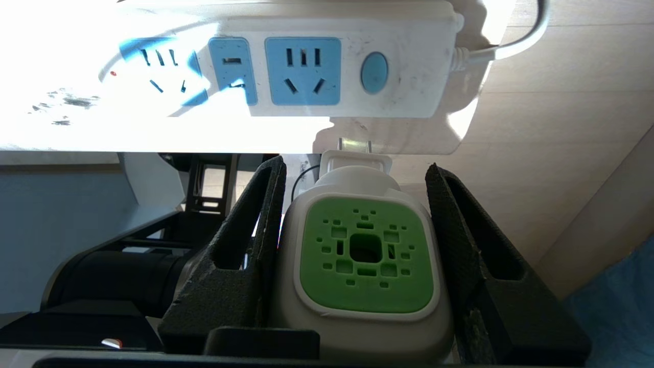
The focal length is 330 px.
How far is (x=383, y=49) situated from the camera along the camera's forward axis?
6.02 inches

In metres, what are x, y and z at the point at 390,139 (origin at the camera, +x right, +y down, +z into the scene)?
(0.040, -0.027, 0.213)

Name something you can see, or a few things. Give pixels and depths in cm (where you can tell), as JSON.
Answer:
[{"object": "power strip", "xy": [327, 71], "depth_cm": 15.9}, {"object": "thin white cord", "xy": [519, 47]}]

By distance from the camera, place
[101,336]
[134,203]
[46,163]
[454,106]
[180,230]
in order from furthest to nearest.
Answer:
[46,163]
[134,203]
[180,230]
[101,336]
[454,106]

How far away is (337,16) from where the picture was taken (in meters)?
0.14

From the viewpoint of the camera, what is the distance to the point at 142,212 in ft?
3.62

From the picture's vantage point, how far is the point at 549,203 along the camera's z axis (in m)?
1.38

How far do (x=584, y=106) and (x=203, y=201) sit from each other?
1.22 meters

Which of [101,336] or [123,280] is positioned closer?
[101,336]

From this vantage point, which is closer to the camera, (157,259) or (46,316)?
(46,316)

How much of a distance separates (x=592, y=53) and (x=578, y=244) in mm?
833

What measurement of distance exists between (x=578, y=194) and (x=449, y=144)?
58.00 inches

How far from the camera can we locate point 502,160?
123.8 centimetres

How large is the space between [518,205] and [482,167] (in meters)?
0.30

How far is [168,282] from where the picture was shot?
445 mm

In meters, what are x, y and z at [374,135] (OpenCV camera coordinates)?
(0.029, -0.030, 0.210)

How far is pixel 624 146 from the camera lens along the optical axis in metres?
1.17

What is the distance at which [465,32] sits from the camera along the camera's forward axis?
16.7 cm
